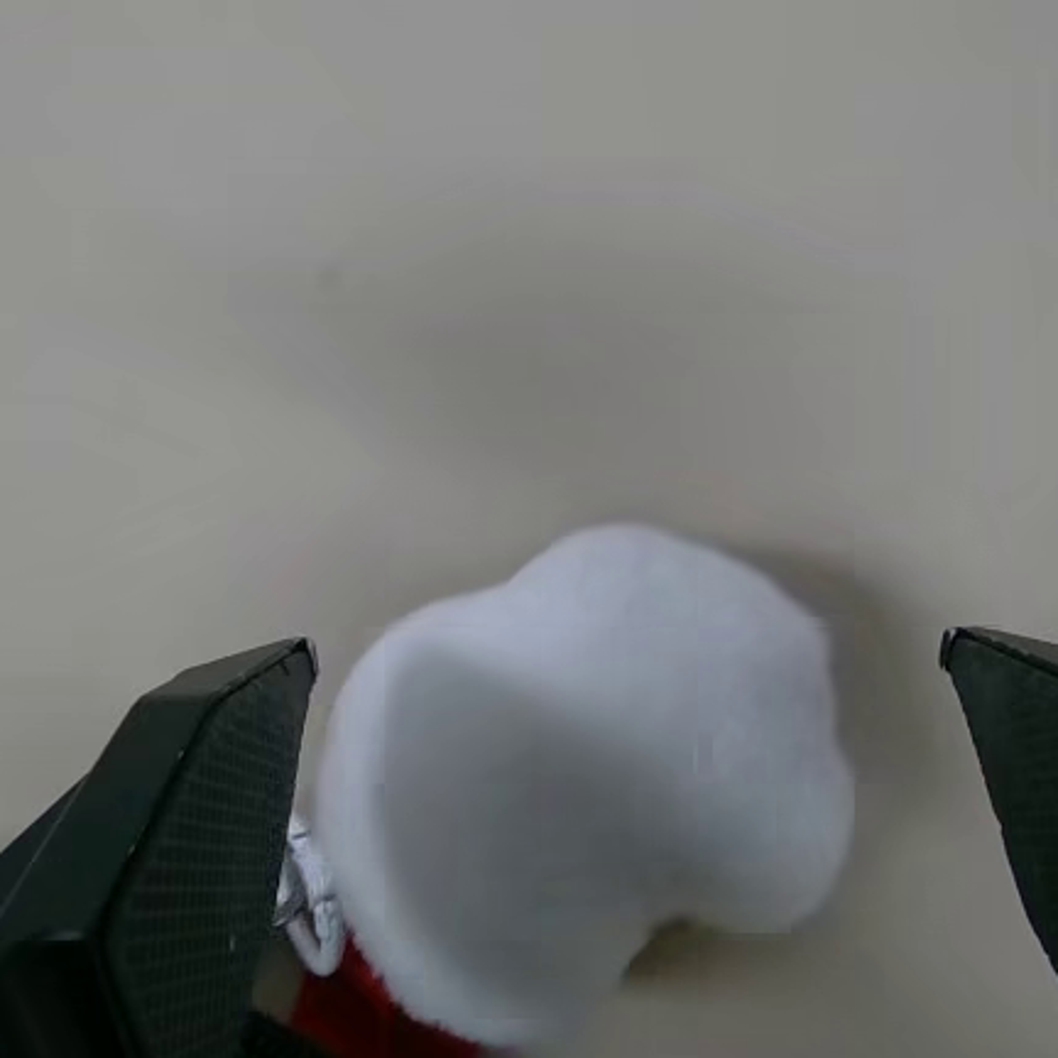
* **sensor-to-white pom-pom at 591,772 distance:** 4.2 inches.
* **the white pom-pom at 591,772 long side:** 2.5 inches.
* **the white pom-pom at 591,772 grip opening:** 1.7 inches.
